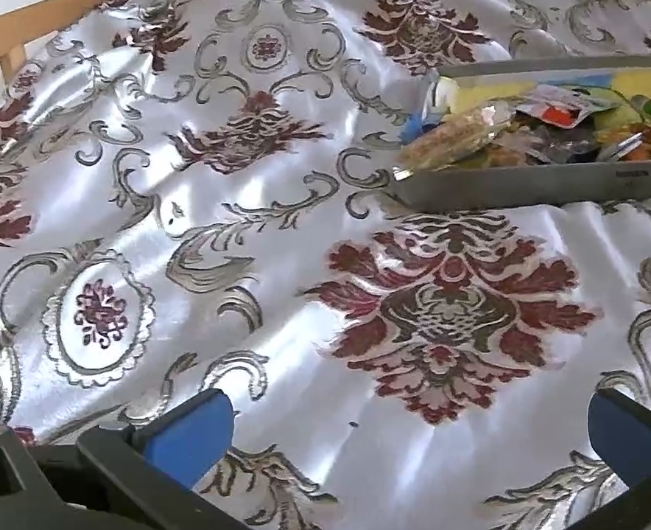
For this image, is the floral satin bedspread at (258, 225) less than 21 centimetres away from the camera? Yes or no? No.
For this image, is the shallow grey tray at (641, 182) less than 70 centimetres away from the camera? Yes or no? Yes.
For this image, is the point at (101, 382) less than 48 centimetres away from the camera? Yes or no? Yes.
